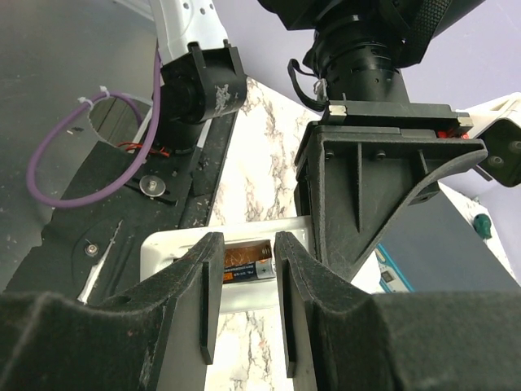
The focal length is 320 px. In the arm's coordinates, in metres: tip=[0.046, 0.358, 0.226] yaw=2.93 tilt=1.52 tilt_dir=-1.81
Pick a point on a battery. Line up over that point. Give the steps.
Battery: at (259, 269)
Going straight down, the gripper lands at: (146, 338)
Offset right in the image ≈ 0.017 m
Offset up in the image ≈ -0.003 m
Image right, in the arm's axes = (cos(yaw), sin(yaw)) = (cos(2.93), sin(2.93)) = (-0.978, 0.210)
Image up, in the arm's axes = (-sin(yaw), cos(yaw)) = (-0.210, -0.978)
Move = offset right * image right + offset up * image up = 0.017 * (-0.978, 0.210) + (-0.003) * (-0.210, -0.978) = (-0.016, 0.007) m
New position = tip + move = (0.046, 0.358) + (-0.016, 0.007) = (0.030, 0.365) m
Length of the move = sqrt((-0.016)^2 + 0.007^2) = 0.017 m
Lined up before moving (within 0.02 m)? 0.017 < 0.02, so yes
